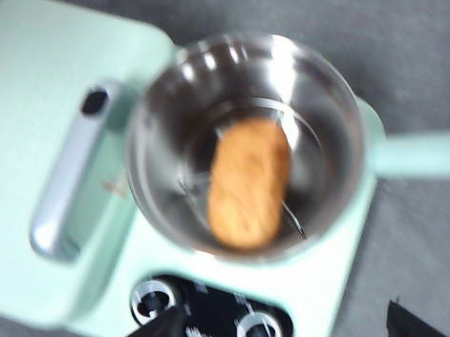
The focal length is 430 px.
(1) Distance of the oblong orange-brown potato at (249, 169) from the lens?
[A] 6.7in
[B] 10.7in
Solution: [B]
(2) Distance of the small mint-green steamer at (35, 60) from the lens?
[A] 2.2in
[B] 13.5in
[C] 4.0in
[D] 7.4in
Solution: [B]
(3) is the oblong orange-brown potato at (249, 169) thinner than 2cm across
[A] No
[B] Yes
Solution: [A]
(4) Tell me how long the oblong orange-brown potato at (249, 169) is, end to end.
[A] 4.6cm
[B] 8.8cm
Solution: [B]
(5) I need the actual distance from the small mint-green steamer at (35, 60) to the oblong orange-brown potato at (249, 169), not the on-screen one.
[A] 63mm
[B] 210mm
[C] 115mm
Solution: [B]
